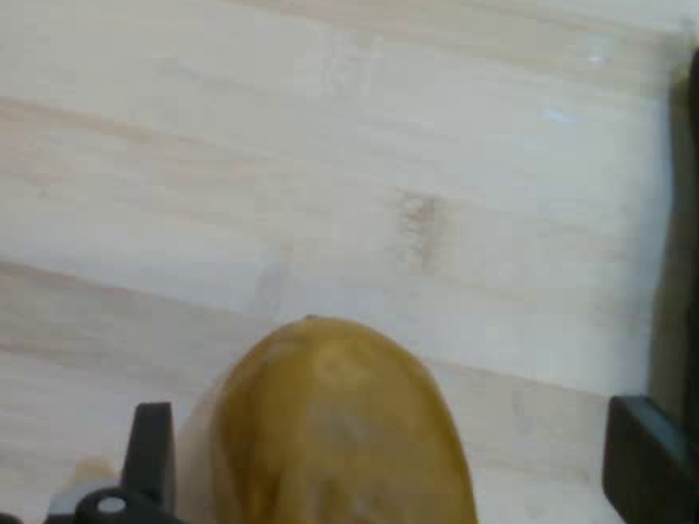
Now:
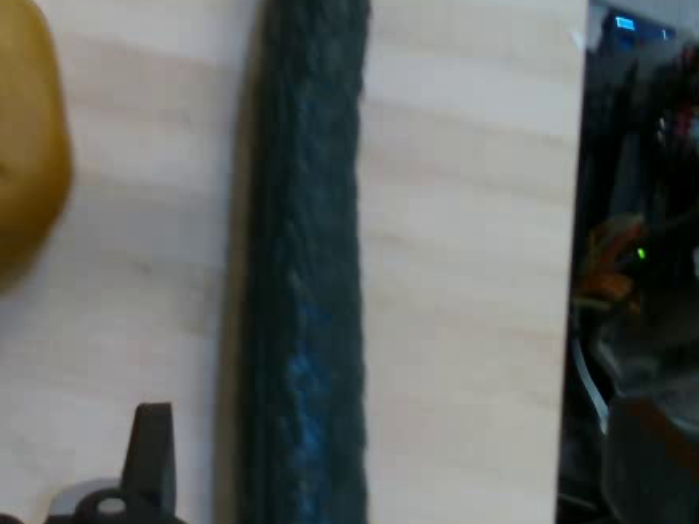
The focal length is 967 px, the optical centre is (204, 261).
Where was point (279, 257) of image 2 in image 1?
out of view
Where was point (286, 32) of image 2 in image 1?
out of view
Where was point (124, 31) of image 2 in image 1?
[494, 350]
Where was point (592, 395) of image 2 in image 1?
out of view
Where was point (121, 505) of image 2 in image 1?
on the gripper
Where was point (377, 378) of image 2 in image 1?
out of view
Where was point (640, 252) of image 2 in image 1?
out of view
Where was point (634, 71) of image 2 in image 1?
out of view
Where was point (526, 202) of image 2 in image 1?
out of view
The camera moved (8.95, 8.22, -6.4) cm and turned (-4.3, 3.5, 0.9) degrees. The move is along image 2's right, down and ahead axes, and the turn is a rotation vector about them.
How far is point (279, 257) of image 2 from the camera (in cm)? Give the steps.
Same point in image 1: out of view, so can't triangulate
Depth by eye ≈ 28.7 cm
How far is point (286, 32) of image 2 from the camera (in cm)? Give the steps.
Same point in image 1: out of view, so can't triangulate
Depth by eye ≈ 31.2 cm
